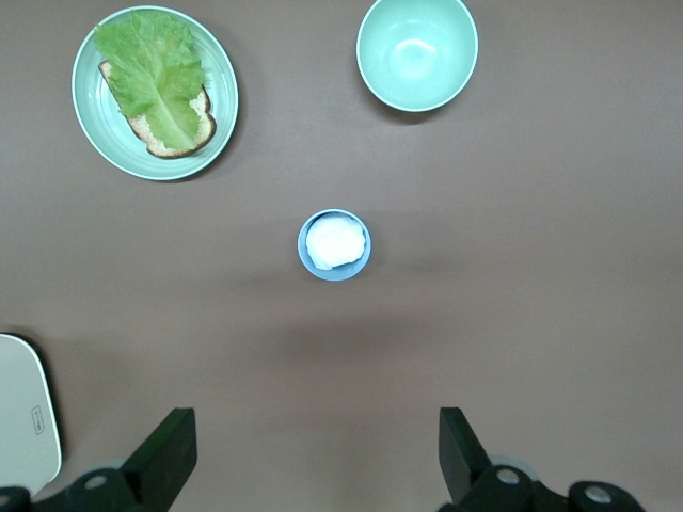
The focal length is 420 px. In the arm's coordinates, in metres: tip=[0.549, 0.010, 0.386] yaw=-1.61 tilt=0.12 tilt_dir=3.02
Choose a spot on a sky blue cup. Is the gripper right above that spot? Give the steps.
Sky blue cup: pixel (343, 272)
Going straight down, the gripper lands at: (338, 254)
Gap right in the image ~ 0.005 m
Gap up in the image ~ -0.023 m
Image right, in the arm's axes = (cos(yaw), sin(yaw)) = (cos(-1.61), sin(-1.61)) = (-0.039, -0.999)
Image up, in the arm's axes = (-sin(yaw), cos(yaw)) = (0.999, -0.039)
Move = gap right * image right + gap up * image up = 0.005 * (-0.039, -0.999) + (-0.023) * (0.999, -0.039) = (-0.023, -0.004) m
Target = tip + move = (0.549, 0.010) + (-0.023, -0.004) = (0.526, 0.006) m
Length of the move = sqrt((-0.023)**2 + (-0.004)**2) = 0.023 m
Lined up (within 0.02 m)? 0.023 >= 0.02, so no
